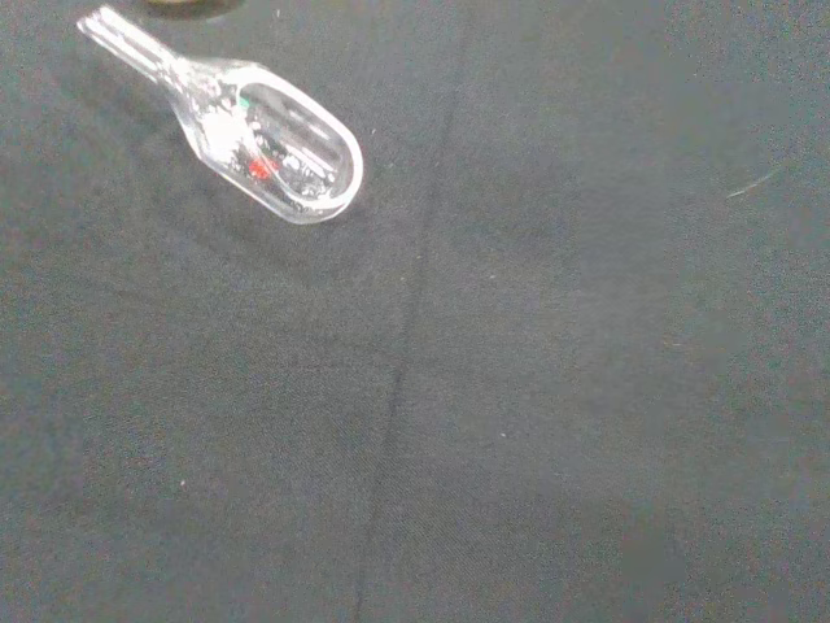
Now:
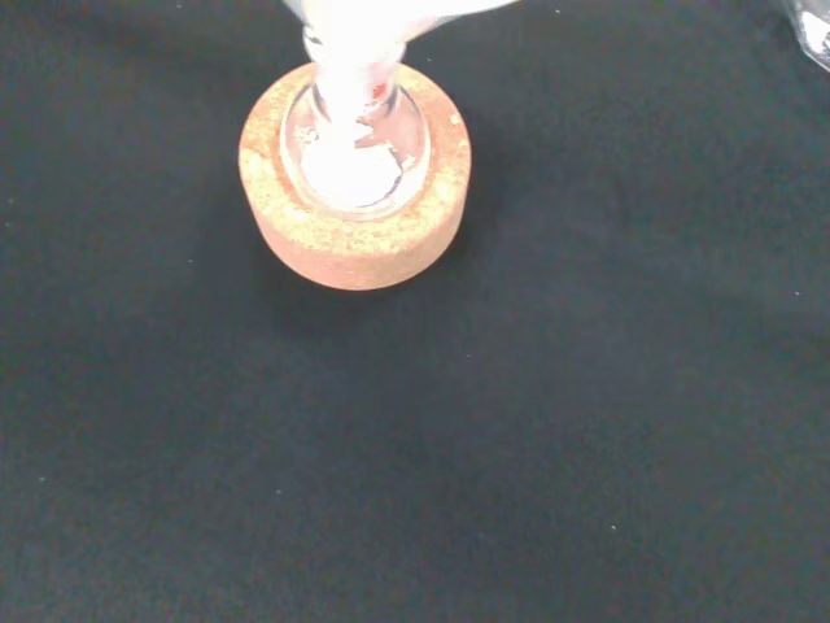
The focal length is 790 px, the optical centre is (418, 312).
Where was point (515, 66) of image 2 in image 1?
out of view
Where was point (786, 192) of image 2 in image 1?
[172, 345]
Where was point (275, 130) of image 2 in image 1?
out of view
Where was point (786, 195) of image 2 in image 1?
[171, 349]
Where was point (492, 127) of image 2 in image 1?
out of view
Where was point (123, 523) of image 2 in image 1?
out of view
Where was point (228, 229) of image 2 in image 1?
out of view
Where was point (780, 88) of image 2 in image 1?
[169, 212]
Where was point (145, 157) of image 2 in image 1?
out of view
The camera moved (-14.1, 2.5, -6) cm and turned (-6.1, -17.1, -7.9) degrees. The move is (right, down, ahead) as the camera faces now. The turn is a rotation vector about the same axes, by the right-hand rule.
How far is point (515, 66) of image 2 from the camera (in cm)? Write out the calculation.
Same point in image 1: out of view, so can't triangulate
Estimated depth ≈ 32.1 cm
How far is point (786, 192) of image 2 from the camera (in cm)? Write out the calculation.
Same point in image 1: (172, 345)
Lens distortion: small
Corrected for the turn = (172, 345) rotated by (6.1, 17.1, 7.9) degrees = (418, 244)
Disparity in x = 418 - 786 = -368 px
Pixels from centre = 418 - 418 = 0 px
Depth = (focal length × move right - pixels from centre × move ahead) / disparity = (790 × (-14.1) - 0 × (-6)) / (-368) = (-11139 - 0) / (-368) = -11139 / (-368) = 30.3 cm
